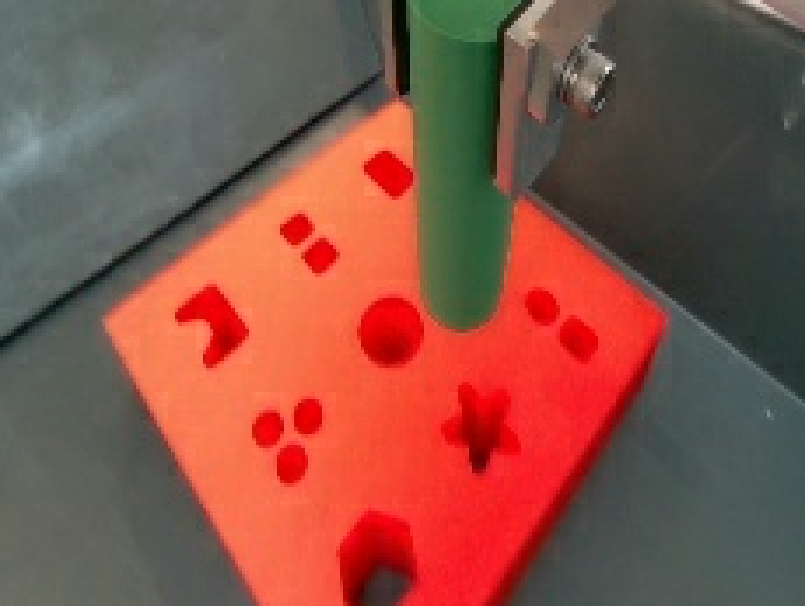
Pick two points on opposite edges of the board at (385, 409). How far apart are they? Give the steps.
True span ≈ 23.1 cm
Edge pixels: (222, 534), (592, 251)
Apparent span = √((592 − 222)² + (534 − 251)²) = 466 px
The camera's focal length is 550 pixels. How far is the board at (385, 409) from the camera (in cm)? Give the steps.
Depth = focal length × true span / apparent span = 550 × 23.1 / 466 = 27.3 cm
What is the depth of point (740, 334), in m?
0.35
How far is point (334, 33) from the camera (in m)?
0.50
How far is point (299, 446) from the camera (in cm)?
26.6
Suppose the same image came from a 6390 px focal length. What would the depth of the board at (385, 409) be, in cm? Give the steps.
Depth = focal length × true span / apparent span = 6390 × 23.1 / 466 = 316.8 cm
